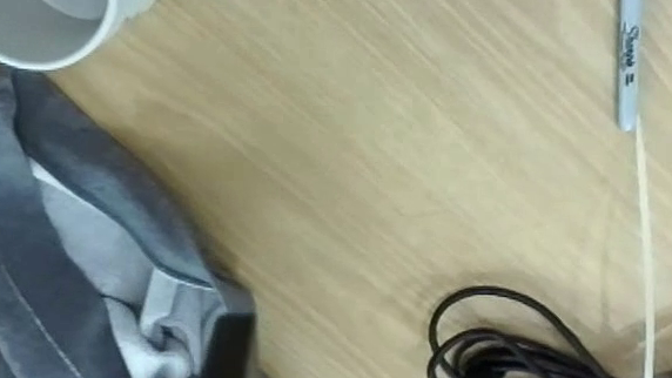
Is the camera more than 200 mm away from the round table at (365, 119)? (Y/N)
Y
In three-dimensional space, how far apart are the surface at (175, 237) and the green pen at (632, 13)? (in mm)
302 mm
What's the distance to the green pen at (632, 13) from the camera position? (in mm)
505 mm
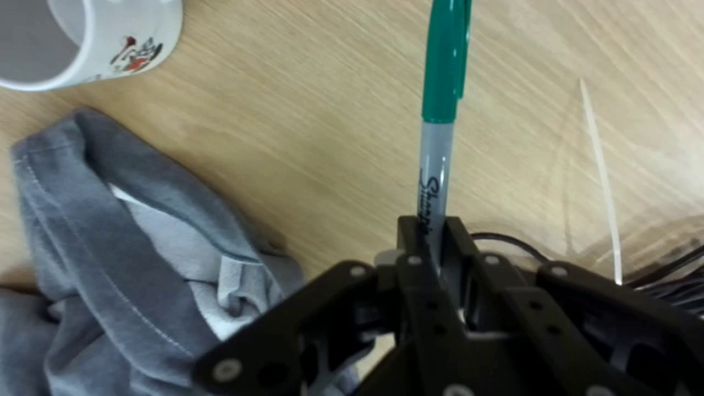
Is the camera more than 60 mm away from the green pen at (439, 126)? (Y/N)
Y
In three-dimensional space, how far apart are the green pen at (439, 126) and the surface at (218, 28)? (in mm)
215 mm
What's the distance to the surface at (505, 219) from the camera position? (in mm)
358 mm
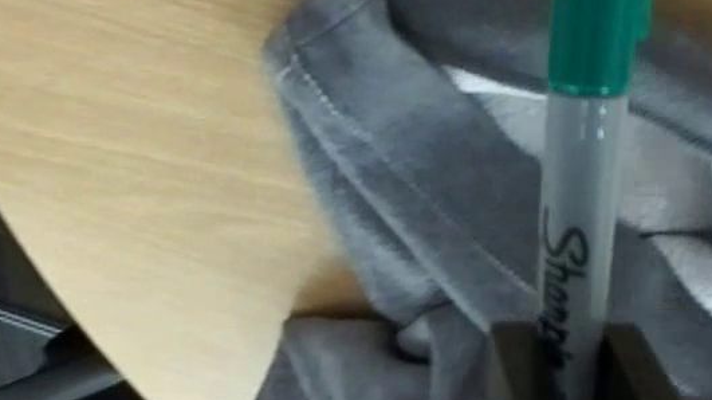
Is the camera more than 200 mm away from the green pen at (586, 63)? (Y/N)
N
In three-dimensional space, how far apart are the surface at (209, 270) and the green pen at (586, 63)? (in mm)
404 mm
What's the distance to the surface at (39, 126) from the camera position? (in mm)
501 mm
